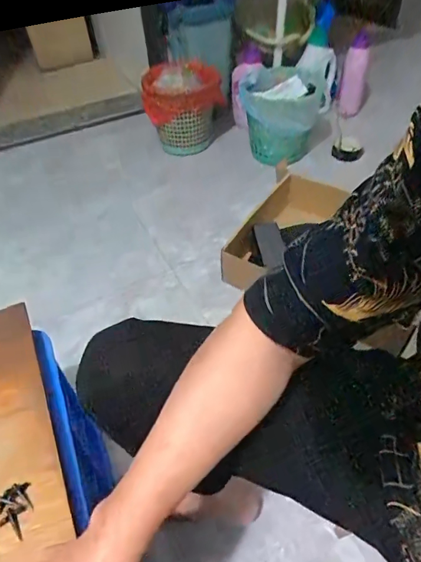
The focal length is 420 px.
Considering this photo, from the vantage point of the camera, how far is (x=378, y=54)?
126.3cm

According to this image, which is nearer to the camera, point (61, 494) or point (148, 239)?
point (61, 494)

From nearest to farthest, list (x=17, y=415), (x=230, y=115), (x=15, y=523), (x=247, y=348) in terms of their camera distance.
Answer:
1. (x=247, y=348)
2. (x=15, y=523)
3. (x=17, y=415)
4. (x=230, y=115)

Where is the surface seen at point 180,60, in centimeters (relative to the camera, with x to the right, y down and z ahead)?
(-8.4, -60.9, 114.7)

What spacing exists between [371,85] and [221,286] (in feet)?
2.712

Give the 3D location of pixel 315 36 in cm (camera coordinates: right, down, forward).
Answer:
(31.6, -73.3, 124.5)

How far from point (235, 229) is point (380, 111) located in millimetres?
715

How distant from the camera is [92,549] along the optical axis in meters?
0.308

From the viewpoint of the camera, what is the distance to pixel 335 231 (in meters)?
0.289

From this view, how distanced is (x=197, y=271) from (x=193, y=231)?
0.641 m

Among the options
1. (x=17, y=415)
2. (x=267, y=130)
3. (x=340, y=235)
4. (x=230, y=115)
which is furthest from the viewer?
(x=230, y=115)

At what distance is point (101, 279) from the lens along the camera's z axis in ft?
5.487

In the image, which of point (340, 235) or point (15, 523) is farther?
point (15, 523)

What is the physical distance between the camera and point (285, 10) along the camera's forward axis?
122.2 centimetres

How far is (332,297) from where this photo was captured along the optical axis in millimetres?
288

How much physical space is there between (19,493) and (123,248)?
126.2cm

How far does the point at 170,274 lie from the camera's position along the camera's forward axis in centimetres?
103.2

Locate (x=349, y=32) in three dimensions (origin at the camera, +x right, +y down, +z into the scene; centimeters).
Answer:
(43.7, -78.1, 130.5)

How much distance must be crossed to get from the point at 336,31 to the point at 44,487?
4.630ft

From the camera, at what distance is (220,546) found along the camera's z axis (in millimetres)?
643

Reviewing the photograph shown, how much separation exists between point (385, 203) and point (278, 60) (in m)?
1.213

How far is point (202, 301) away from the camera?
39.47 inches

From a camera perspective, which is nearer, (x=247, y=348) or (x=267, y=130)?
(x=247, y=348)
